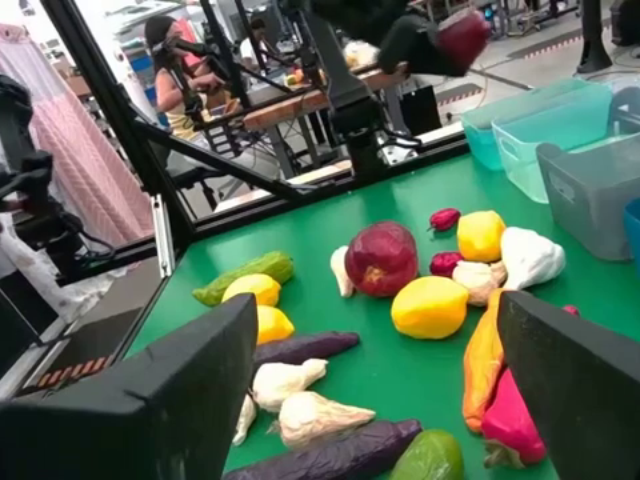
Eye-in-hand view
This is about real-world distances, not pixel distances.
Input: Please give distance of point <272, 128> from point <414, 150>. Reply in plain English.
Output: 162.6 centimetres or so.
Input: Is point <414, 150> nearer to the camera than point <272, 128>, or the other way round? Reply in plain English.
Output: I'd say point <414, 150>.
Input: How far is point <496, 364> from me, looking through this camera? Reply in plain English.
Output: 29.9 centimetres.
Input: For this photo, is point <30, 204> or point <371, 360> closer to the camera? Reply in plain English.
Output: That's point <371, 360>.
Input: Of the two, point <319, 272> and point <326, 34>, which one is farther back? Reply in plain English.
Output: My answer is point <326, 34>.
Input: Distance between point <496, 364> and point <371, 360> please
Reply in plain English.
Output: ~12.1 centimetres
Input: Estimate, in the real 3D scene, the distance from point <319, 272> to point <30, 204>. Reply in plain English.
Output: Around 55.7 centimetres.
